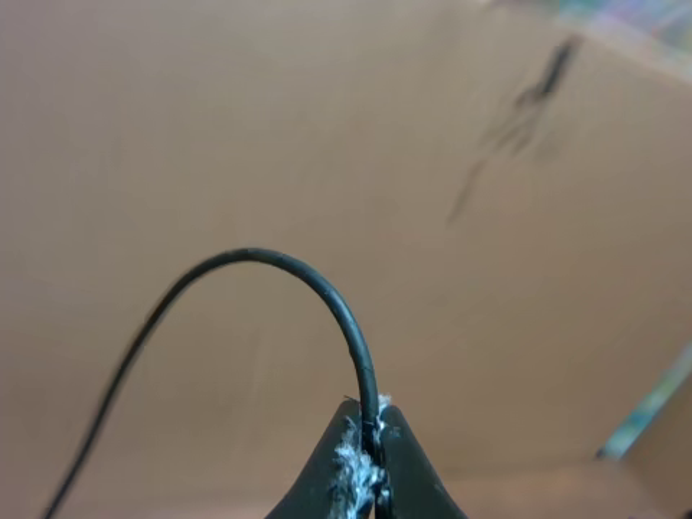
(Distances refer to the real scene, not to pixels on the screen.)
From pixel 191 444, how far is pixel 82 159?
400mm

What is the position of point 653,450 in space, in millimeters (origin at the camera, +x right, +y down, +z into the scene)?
(670, 417, 970)

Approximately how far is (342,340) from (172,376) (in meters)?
0.21

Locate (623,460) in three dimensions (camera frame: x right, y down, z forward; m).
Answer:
(0.640, 0.465, 1.032)

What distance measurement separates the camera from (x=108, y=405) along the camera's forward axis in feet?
1.88

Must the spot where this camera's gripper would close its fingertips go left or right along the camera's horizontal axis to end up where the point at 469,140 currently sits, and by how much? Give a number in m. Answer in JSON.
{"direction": "right", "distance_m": 0.134}

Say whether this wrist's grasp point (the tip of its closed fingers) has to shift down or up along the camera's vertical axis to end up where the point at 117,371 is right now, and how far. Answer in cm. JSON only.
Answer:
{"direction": "down", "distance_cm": 9.4}

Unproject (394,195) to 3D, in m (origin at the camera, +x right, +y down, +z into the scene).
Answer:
(0.055, -0.073, 0.531)

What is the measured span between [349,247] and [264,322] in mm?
138

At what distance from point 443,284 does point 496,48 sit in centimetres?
29.1

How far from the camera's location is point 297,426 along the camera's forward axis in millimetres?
684

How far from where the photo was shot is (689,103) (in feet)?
1.88

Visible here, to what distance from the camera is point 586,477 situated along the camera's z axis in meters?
0.96

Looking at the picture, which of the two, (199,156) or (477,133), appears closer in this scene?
(199,156)

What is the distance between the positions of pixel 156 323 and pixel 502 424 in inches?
24.40

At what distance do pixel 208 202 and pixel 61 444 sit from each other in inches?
14.25

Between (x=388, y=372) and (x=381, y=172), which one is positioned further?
(x=388, y=372)

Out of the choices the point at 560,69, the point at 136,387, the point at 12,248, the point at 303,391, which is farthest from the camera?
the point at 303,391

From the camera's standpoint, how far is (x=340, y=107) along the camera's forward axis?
1.525 ft

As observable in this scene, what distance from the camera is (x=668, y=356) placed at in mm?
875

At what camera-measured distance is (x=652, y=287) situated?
74.8cm

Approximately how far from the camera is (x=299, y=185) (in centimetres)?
49.6

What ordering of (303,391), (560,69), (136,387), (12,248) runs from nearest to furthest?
(12,248)
(560,69)
(136,387)
(303,391)

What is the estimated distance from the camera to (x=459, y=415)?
2.560 feet

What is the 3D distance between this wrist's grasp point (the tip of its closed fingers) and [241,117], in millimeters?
404

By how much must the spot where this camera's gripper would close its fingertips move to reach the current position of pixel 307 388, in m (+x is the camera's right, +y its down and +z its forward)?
(-0.057, 0.144, 0.556)

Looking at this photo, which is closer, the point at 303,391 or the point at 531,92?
the point at 531,92
